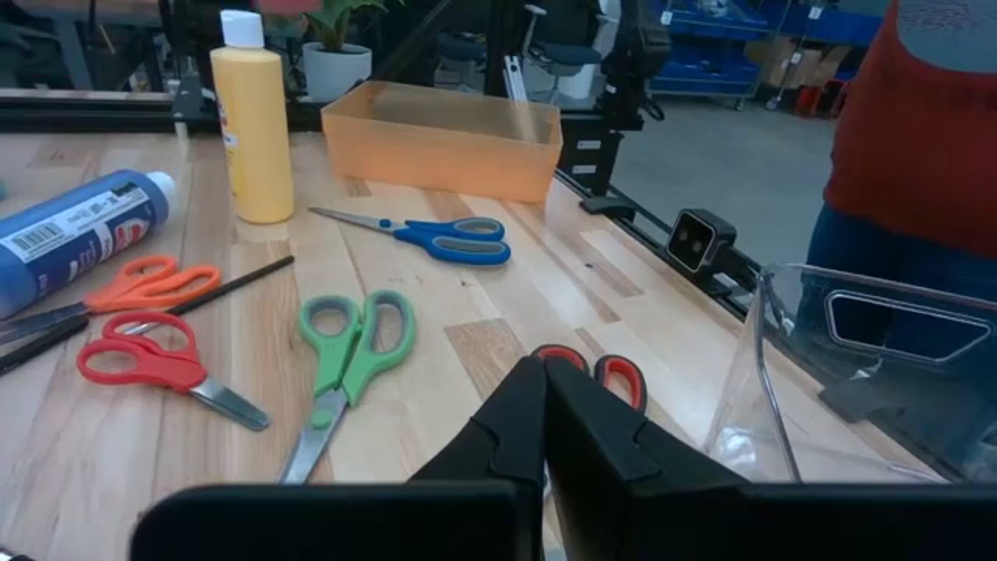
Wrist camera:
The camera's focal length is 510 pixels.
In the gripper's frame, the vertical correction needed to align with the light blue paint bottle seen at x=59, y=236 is 23 millimeters down.
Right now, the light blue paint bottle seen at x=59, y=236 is 361 millimeters from the gripper tips.
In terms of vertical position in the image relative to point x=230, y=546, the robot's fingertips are further up.
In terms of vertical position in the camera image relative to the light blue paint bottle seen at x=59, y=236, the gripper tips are further down.
